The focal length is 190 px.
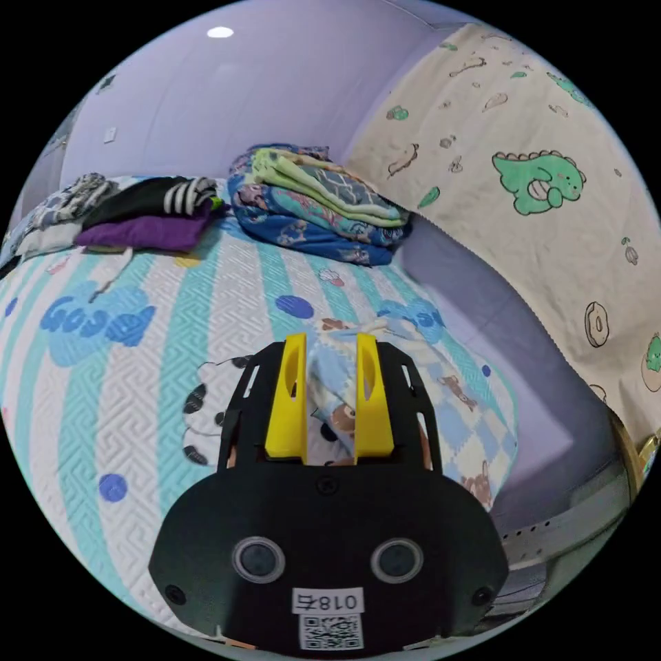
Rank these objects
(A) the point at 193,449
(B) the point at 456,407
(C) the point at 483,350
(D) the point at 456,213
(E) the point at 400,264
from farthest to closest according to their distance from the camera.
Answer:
(E) the point at 400,264 > (C) the point at 483,350 > (D) the point at 456,213 > (B) the point at 456,407 > (A) the point at 193,449

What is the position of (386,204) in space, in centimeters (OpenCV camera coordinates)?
(19.3, -46.2, 57.5)

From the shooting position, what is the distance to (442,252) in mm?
531

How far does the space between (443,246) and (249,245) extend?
574 millimetres

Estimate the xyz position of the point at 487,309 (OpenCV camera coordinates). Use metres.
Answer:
(0.463, -0.080, 0.463)

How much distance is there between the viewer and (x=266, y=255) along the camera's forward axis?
1.417 feet

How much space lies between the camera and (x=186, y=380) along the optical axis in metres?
0.186

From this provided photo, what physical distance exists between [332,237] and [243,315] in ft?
1.207

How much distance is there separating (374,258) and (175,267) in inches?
22.50

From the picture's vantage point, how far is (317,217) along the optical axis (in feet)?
1.518

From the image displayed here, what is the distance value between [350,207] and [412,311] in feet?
1.151

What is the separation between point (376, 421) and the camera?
6.8 cm

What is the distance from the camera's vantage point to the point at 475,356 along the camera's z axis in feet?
1.527

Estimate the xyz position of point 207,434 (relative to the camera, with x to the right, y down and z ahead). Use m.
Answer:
(-0.128, 0.101, 0.161)

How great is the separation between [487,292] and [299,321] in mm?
531

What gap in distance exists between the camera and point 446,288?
549mm

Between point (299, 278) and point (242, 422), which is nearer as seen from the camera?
point (242, 422)

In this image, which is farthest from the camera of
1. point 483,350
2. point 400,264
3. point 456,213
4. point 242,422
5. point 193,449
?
point 400,264

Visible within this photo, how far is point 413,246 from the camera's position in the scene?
620 millimetres

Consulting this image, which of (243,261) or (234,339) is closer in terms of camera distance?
(234,339)

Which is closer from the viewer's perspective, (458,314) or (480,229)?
(480,229)

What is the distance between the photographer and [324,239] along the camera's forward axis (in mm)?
508

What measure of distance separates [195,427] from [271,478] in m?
0.177
